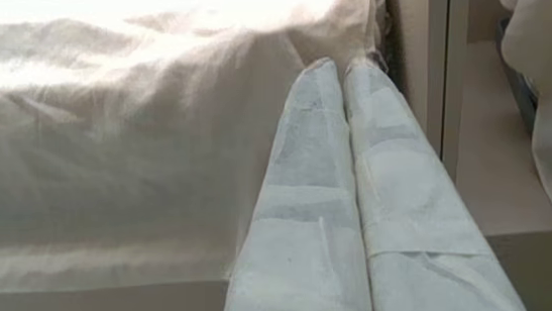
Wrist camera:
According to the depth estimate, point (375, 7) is 73.6 cm from the camera.
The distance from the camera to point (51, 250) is 81.7 cm.
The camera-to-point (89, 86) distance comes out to 74.5 cm.
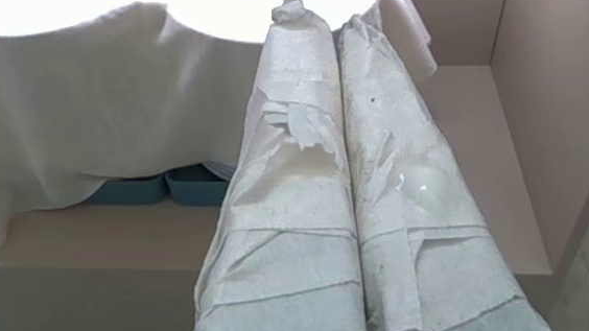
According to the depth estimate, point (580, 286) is 120.3 cm from the camera.
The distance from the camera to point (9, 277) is 79.2 cm.
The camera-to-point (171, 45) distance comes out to 67.2 cm.
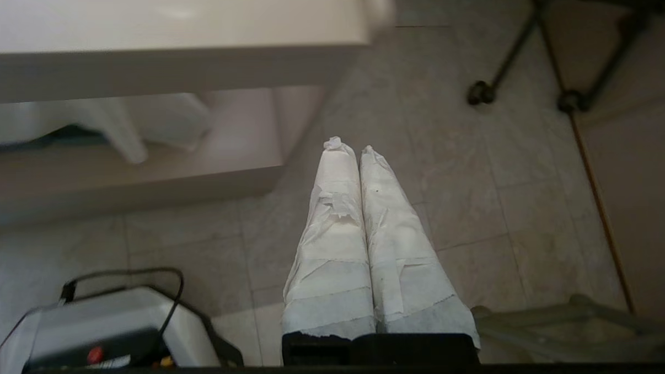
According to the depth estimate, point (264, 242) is 114.0 cm from the camera.
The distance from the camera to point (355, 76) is 133.1 cm.
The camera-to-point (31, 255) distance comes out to 98.3 cm.
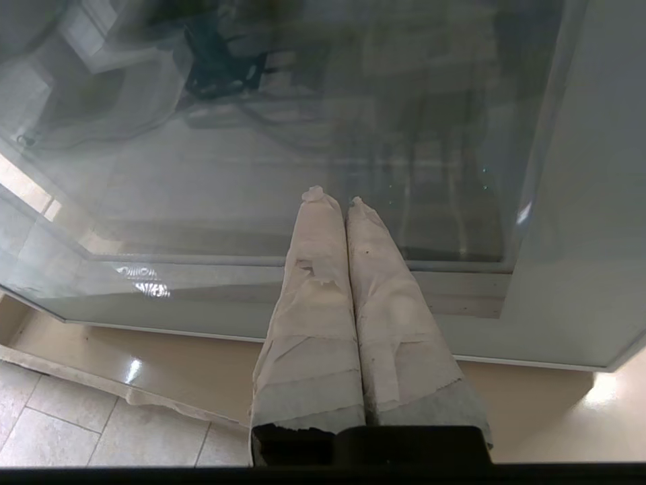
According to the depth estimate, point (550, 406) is 25.8 cm from the camera.
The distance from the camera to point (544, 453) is 24.7 cm.
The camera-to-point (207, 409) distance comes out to 30.9 cm.
